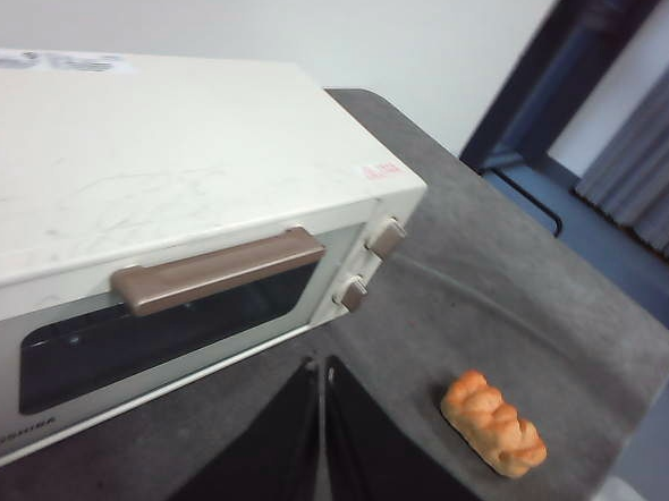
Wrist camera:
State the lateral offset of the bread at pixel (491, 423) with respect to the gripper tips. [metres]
0.162 m to the right
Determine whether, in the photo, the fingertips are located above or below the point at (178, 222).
below
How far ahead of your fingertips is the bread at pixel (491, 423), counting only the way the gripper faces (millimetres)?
304 mm
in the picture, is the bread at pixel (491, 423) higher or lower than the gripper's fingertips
lower
